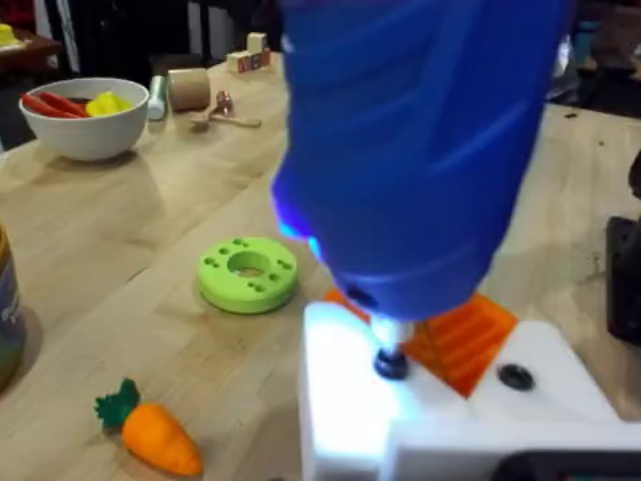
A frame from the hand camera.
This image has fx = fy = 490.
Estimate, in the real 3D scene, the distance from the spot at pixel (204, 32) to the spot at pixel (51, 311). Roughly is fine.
234 centimeters

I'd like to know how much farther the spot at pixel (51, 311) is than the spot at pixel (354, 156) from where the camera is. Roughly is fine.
28 centimeters

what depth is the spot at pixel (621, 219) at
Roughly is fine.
55 centimeters

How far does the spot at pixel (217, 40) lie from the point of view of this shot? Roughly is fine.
256 centimeters

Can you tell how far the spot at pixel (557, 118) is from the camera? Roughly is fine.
83 centimeters

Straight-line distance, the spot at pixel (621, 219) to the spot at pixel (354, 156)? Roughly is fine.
55 centimeters

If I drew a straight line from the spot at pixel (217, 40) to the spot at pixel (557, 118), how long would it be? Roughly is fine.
214 centimeters

